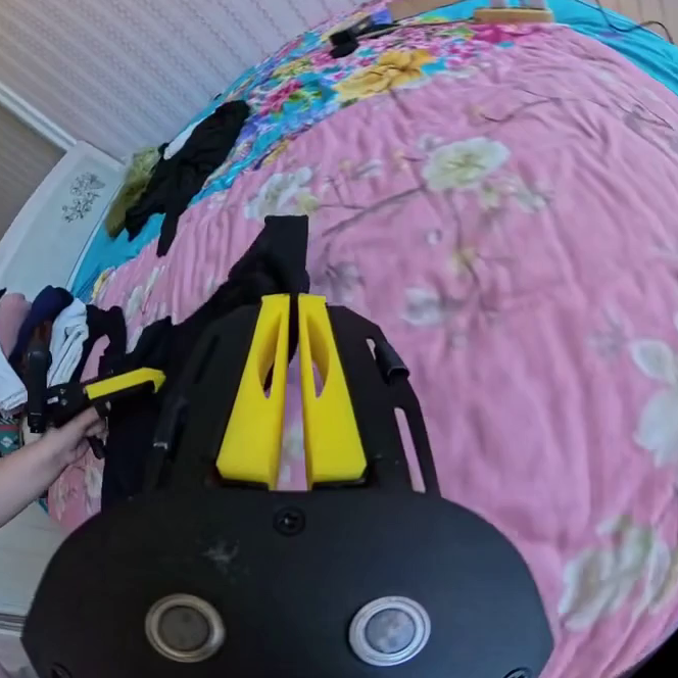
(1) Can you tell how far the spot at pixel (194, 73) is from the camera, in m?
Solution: The camera sees the spot at pixel (194, 73) at a depth of 1.168 m.
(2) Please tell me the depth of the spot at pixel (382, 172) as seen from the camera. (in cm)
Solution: Along the camera's viewing axis, the spot at pixel (382, 172) is 37.7 cm out.
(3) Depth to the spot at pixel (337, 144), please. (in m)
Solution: The spot at pixel (337, 144) is at a depth of 0.456 m.
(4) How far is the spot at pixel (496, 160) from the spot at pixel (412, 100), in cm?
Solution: The actual distance between the spot at pixel (496, 160) and the spot at pixel (412, 100) is close to 25.5 cm.
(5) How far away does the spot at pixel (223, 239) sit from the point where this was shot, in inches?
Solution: The spot at pixel (223, 239) lies at roughly 20.7 in from the camera.
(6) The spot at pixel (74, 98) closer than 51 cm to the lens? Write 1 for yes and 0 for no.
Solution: 0
